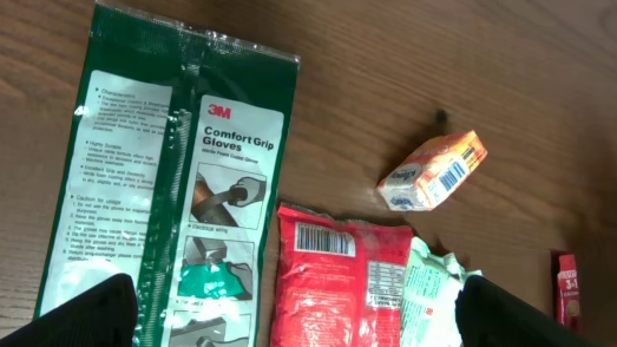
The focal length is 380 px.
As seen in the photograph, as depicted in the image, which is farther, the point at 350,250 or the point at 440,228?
the point at 440,228

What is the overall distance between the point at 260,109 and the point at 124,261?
134 millimetres

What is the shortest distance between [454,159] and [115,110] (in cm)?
23.9

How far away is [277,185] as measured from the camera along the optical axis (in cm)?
28.8

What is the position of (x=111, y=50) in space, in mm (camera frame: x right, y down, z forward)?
(-125, -78, 234)

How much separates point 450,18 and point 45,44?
1.108ft

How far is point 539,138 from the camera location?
0.408m

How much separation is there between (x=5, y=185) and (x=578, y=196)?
0.519 m

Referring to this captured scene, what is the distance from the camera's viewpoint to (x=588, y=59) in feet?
1.473

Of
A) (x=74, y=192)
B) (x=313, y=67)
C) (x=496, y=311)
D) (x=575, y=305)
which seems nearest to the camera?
(x=496, y=311)

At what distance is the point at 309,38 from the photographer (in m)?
0.305

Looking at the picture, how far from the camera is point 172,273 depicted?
242mm

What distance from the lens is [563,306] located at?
39.5 cm

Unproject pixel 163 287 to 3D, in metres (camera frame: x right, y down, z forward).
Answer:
(-0.092, 0.072, 0.240)

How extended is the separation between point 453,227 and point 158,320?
0.843ft

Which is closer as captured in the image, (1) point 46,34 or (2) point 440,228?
(1) point 46,34

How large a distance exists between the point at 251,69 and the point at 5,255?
0.192m

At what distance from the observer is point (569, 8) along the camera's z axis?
44.2cm

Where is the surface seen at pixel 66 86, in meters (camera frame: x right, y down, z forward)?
(-0.154, -0.055, 0.234)

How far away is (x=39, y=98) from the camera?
0.228 metres

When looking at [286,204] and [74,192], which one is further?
[286,204]

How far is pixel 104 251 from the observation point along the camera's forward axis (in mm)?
229

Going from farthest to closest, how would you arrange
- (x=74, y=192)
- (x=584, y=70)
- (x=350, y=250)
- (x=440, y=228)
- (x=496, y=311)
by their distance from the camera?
(x=584, y=70) > (x=440, y=228) > (x=350, y=250) > (x=74, y=192) > (x=496, y=311)
